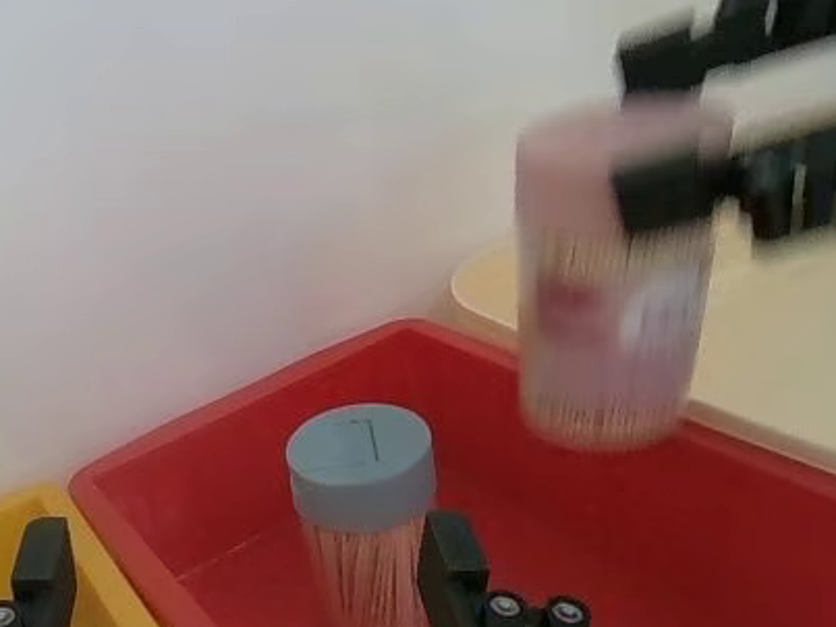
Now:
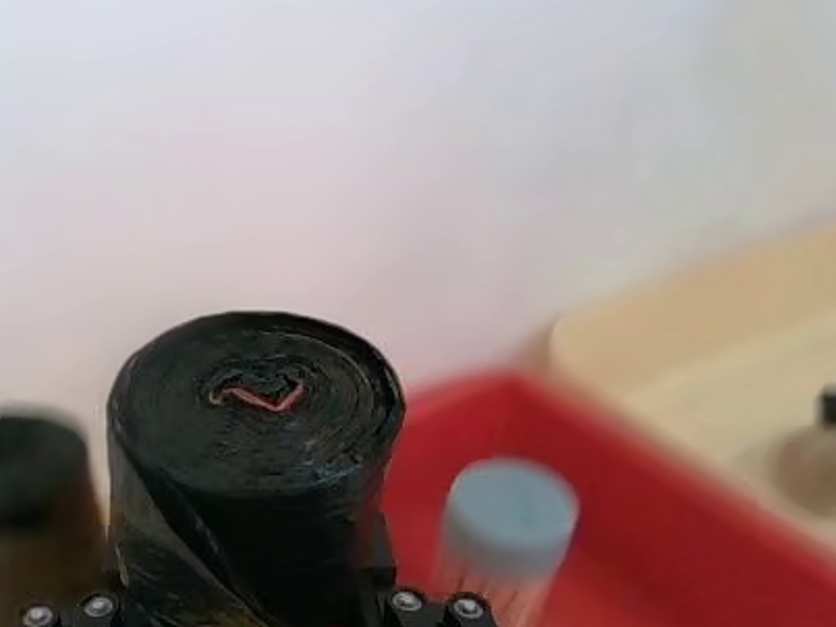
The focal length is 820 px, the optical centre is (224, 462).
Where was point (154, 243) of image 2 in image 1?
out of view
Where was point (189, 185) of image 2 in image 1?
out of view
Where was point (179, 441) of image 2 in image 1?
moved
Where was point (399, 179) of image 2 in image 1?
[192, 124]
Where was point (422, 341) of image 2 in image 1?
[282, 302]
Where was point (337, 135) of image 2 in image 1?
[97, 85]
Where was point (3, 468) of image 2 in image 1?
out of view
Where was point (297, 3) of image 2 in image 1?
out of view
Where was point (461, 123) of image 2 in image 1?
[252, 56]
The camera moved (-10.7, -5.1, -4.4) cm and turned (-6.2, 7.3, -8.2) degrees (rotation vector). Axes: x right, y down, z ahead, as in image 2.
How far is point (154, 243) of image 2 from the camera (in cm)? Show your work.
In image 1: out of view, so can't triangulate
Depth ≈ 30.5 cm
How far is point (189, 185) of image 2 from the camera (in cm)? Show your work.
In image 1: out of view, so can't triangulate
Depth ≈ 30.1 cm
